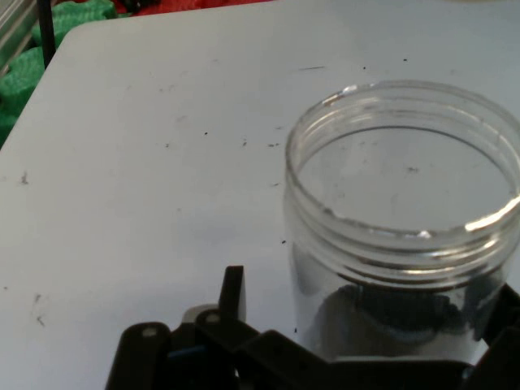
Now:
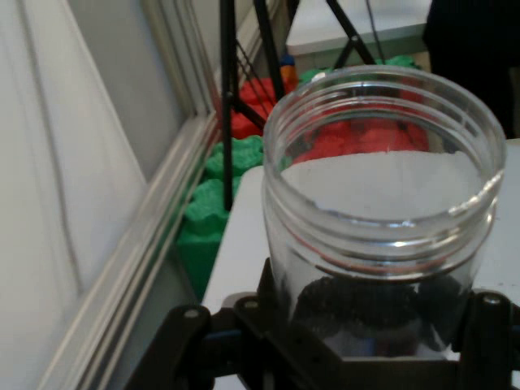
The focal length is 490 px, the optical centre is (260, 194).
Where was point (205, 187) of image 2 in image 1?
[27, 56]
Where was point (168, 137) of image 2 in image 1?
out of view
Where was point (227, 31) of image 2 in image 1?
out of view
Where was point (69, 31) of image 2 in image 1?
out of view
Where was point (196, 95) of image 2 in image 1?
out of view
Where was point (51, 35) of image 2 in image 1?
out of view
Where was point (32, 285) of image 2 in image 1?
out of view
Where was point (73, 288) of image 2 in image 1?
out of view
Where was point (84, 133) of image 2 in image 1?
out of view
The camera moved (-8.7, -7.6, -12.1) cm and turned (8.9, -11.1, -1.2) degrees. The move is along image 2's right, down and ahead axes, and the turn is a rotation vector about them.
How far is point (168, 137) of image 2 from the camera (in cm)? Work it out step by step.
In image 1: out of view, so can't triangulate
Estimated depth: about 103.6 cm
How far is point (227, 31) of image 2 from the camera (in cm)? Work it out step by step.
In image 1: out of view, so can't triangulate
Estimated depth: about 74.3 cm
